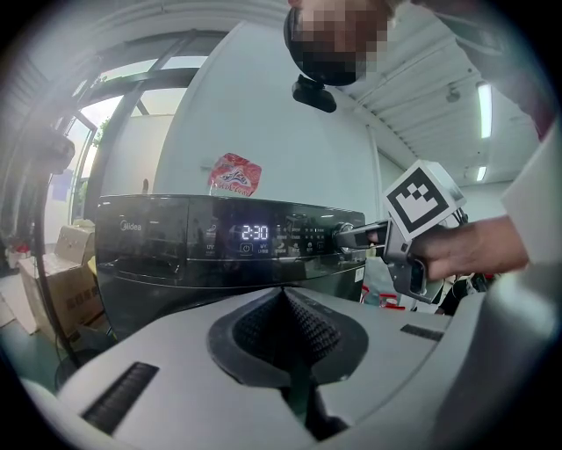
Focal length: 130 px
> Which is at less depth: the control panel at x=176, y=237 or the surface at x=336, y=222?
the control panel at x=176, y=237
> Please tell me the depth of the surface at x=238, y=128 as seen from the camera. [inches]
about 37.4 inches
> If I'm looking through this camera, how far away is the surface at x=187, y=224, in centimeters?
about 17.3 centimeters
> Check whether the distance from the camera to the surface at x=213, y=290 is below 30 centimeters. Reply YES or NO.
YES
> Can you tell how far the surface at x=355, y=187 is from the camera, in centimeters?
about 143.9 centimeters
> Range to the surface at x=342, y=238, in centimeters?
about 22.5 centimeters
